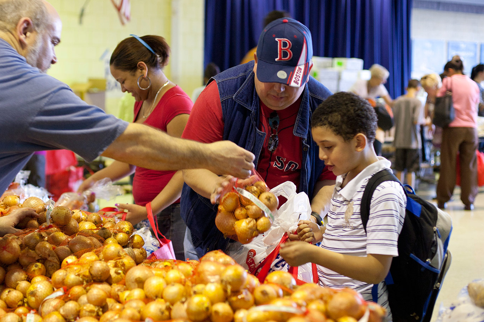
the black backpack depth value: 2.04 meters
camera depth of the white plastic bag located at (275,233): 2.25 meters
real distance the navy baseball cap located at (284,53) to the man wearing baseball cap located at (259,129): 0.30 meters
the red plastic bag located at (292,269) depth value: 2.17 meters
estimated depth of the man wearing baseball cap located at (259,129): 2.35 meters
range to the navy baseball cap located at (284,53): 2.15 meters
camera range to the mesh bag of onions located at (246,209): 2.04 meters
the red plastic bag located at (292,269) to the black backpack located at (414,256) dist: 0.37 meters
